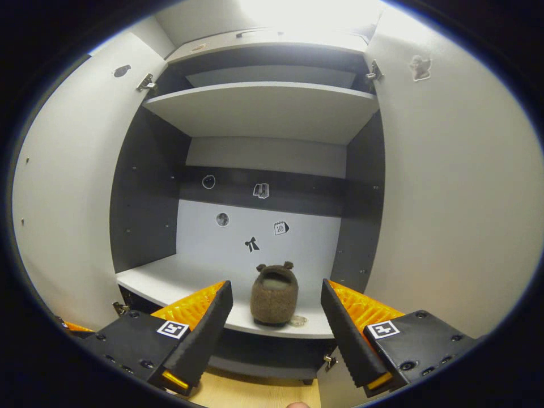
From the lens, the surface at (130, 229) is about 0.324 m away.
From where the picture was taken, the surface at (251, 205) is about 0.510 m away.
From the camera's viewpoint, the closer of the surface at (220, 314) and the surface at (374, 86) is the surface at (220, 314).
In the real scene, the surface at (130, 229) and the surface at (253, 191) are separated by 0.353 m, point to point.
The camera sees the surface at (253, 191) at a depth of 0.512 m.
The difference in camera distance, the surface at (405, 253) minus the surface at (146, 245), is -0.233 m.
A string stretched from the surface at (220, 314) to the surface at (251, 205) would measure 0.418 m.
